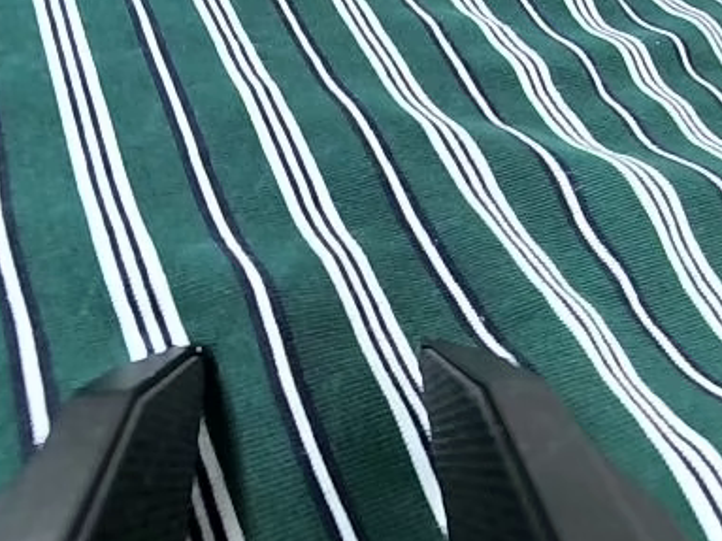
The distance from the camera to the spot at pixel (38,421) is 4 in.
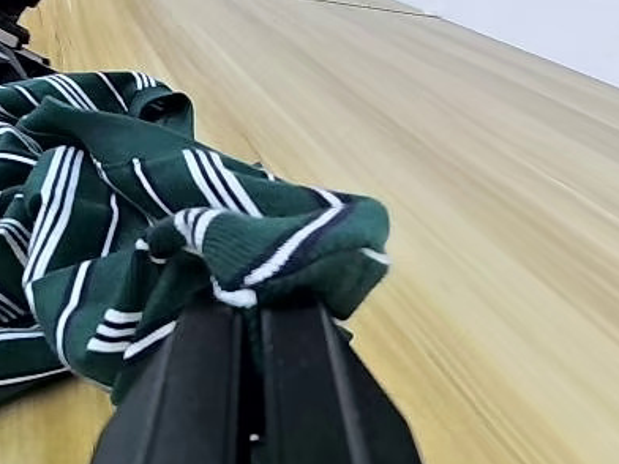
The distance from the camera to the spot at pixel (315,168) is 14 in.
